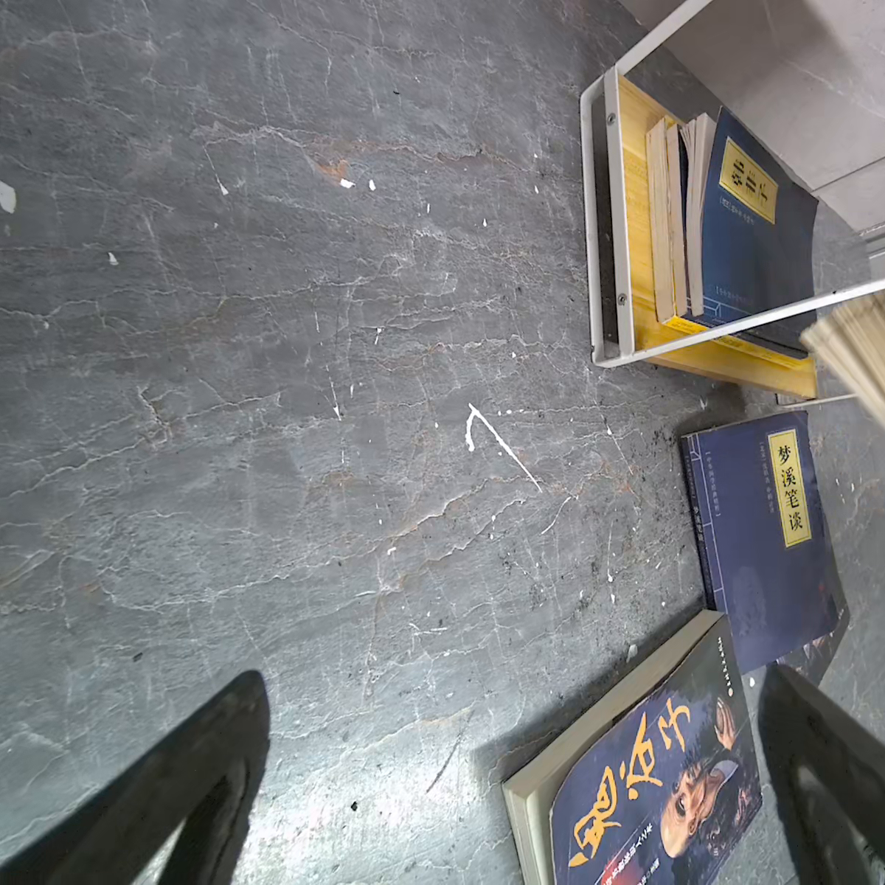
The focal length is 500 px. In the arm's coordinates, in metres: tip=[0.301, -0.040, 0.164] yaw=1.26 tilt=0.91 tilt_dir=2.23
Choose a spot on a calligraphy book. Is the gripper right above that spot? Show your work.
Calligraphy book: pixel (751, 477)
Spot straight below the gripper: (301, 622)
Error right in the picture ≈ 0.342 m
Error up in the picture ≈ 0.083 m
Picture right, in the arm's axes = (cos(yaw), sin(yaw)) = (cos(1.26), sin(1.26)) = (0.306, 0.952)
Picture up, in the arm's axes = (-sin(yaw), cos(yaw)) = (-0.952, 0.306)
Move = error right × picture right + error up × picture up = 0.342 × (0.306, 0.952) + 0.083 × (-0.952, 0.306) = (0.026, 0.351) m
Target = tip + move = (0.301, -0.040) + (0.026, 0.351) = (0.327, 0.311) m
Distance to move = √(0.026² + 0.351²) = 0.352 m
Lined up (within 0.02 m)? 0.352 ≥ 0.02, so no
